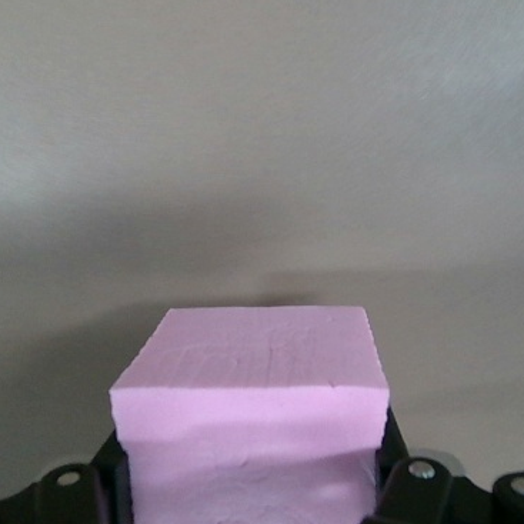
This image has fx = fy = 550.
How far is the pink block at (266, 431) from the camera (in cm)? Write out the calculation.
Physical size ≈ 5.9 cm
Opposite edges: (117, 431), (381, 431)
Size in the image = 381 − 117 = 264 px
Depth = focal length × physical size / size in the image = 550 × 5.9 / 264 = 12.3 cm
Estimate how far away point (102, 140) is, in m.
0.222
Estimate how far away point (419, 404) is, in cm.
23.4
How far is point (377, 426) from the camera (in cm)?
12.3
